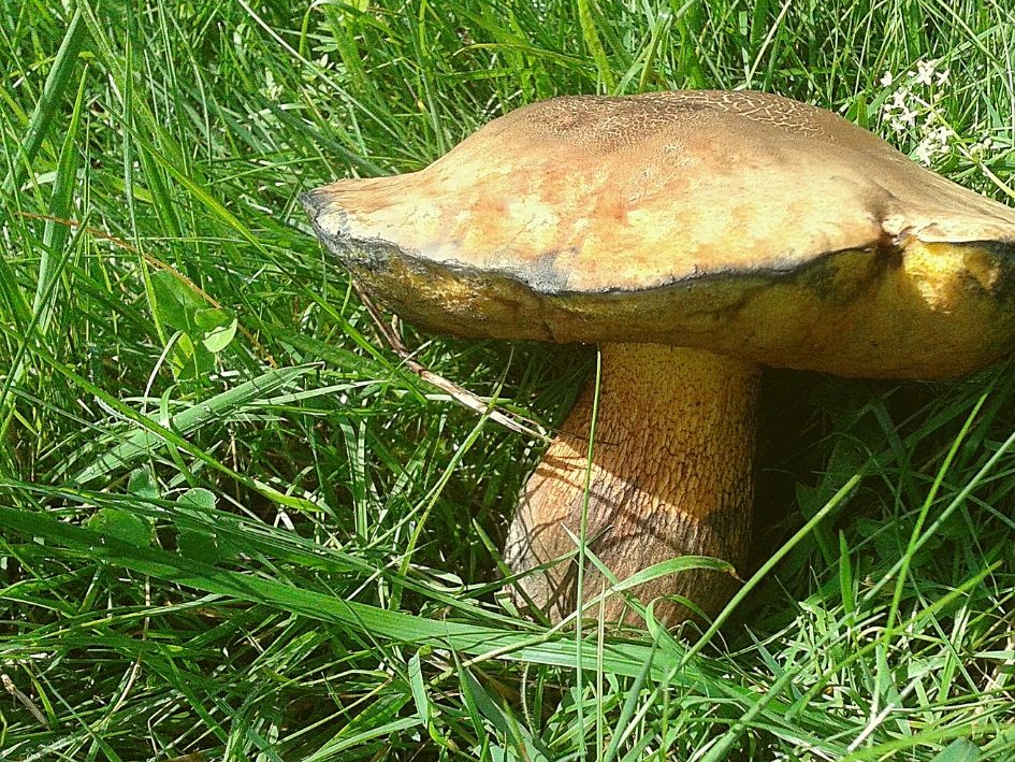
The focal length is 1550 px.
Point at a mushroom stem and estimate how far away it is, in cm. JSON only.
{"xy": [644, 484], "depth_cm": 33.6}
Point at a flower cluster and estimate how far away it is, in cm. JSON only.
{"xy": [919, 109], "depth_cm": 38.1}
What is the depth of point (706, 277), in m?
0.27
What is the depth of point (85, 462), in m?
0.33
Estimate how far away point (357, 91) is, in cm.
41.2
